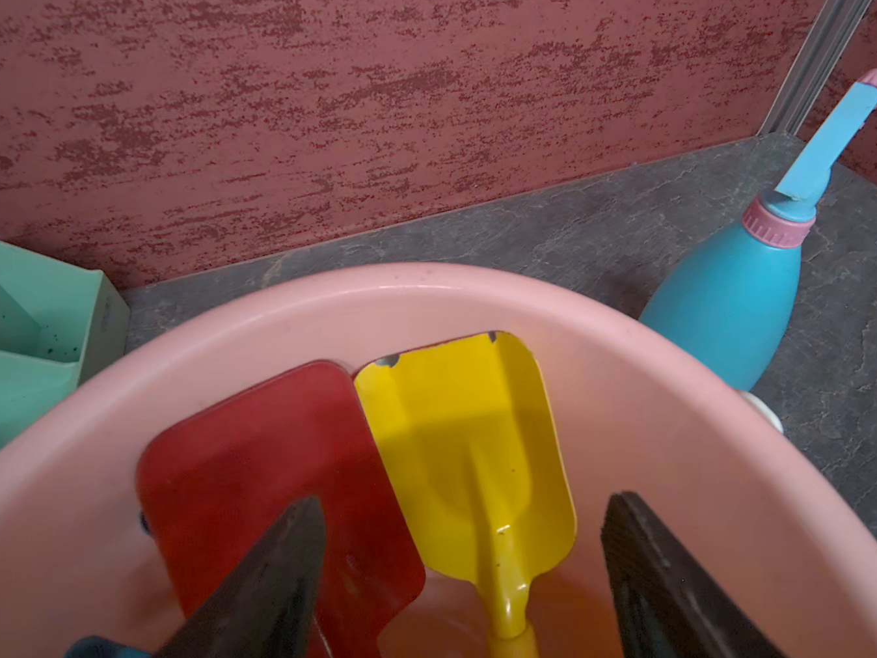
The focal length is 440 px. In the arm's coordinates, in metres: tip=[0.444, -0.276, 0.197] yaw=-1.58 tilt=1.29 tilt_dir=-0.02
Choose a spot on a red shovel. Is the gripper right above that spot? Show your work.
Red shovel: pixel (263, 476)
Going straight down, the gripper lands at: (452, 618)
Error right in the picture ≈ -0.060 m
Error up in the picture ≈ 0.022 m
Picture right, in the arm's axes = (cos(yaw), sin(yaw)) = (cos(-1.58), sin(-1.58)) = (-0.009, -1.000)
Picture up, in the arm's axes = (-sin(yaw), cos(yaw)) = (1.000, -0.009)
Move = error right × picture right + error up × picture up = -0.060 × (-0.009, -1.000) + 0.022 × (1.000, -0.009) = (0.023, 0.060) m
Goal = tip + move = (0.444, -0.276) + (0.023, 0.060) = (0.467, -0.216) m
Distance to move = √(0.023² + 0.060²) = 0.064 m
Lined up (within 0.02 m)? 0.064 ≥ 0.02, so no
